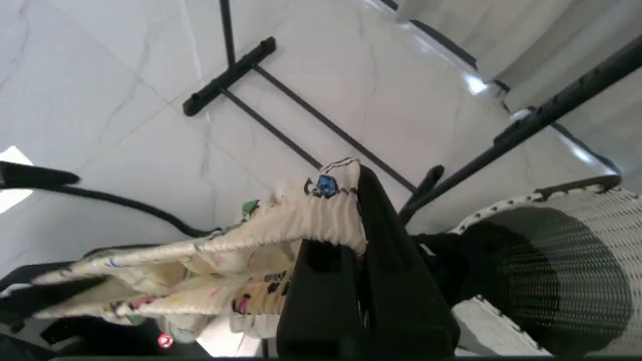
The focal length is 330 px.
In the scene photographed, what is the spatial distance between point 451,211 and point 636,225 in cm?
45.2

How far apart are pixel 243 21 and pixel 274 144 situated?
0.515m

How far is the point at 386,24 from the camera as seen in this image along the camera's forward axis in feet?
4.186

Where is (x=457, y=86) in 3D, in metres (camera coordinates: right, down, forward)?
(0.533, -0.361, 1.226)

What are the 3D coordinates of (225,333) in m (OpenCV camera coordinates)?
(-0.167, 0.274, 0.575)

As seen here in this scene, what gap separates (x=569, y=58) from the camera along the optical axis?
95.3cm

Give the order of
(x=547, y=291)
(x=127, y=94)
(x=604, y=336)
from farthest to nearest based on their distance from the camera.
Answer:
(x=127, y=94) > (x=547, y=291) > (x=604, y=336)

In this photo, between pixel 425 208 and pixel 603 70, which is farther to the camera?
pixel 425 208

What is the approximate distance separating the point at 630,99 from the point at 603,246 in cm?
60.5

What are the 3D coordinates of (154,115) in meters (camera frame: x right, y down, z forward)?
(-0.497, -0.198, 0.975)

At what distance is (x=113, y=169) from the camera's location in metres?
0.889

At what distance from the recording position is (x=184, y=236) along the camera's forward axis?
86.0cm

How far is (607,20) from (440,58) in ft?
1.677

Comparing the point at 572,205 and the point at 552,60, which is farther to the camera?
the point at 552,60

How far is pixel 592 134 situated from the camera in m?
1.150

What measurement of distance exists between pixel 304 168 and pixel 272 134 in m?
0.151

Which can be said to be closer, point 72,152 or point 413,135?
point 72,152

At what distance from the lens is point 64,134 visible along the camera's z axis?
35.35 inches

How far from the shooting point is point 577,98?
17.13 inches

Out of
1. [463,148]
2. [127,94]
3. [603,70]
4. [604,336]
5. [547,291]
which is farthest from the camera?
[463,148]

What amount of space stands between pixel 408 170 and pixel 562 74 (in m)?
0.560

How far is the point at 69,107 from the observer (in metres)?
0.931

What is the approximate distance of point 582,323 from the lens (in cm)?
72.7
